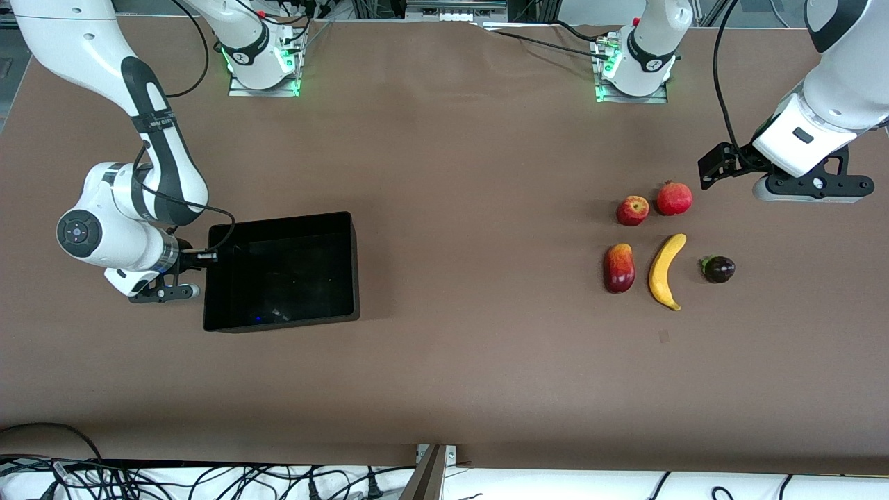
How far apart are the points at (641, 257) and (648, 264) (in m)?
0.022
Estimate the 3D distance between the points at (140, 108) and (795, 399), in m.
1.375
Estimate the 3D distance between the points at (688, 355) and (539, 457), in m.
0.413
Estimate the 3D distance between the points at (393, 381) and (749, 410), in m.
0.786
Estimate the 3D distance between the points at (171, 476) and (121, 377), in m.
0.247
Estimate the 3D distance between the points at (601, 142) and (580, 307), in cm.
45.5
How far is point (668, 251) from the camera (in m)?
1.072
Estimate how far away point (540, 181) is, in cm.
117.2
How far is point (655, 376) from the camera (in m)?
1.016
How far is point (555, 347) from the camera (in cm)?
103.7
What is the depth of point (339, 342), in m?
1.039
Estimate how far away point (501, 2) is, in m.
2.197
